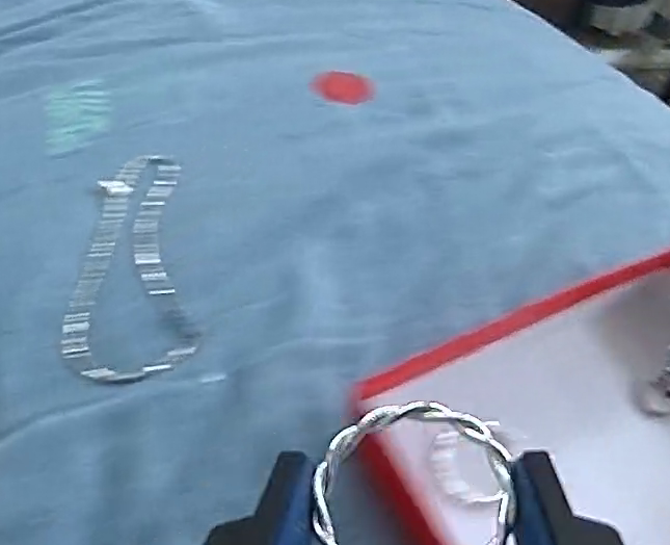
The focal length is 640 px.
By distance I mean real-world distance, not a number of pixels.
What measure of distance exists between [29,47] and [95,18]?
7.6cm

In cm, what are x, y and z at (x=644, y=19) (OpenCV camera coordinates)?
(93.5, -80.3, 170.2)

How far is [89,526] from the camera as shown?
0.759 ft

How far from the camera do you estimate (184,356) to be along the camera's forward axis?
0.961ft

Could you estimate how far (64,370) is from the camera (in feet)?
0.924

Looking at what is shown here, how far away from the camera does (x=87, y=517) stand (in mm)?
234

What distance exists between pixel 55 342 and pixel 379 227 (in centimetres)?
19.1

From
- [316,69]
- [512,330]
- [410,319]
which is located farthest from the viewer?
[316,69]

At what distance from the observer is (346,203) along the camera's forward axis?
0.381 metres

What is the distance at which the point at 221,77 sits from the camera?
1.580 ft

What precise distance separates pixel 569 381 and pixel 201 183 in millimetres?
243

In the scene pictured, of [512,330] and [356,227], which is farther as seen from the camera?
[356,227]

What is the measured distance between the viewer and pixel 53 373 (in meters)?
0.279

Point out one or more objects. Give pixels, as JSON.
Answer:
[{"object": "silver link necklace", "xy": [124, 279]}, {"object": "twisted silver hoop earring", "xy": [414, 518]}]

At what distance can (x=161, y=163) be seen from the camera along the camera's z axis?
0.397m

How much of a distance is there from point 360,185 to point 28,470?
0.253 meters

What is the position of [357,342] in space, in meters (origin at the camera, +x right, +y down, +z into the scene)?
(0.011, 0.034, 0.308)

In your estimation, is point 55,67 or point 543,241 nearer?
point 543,241
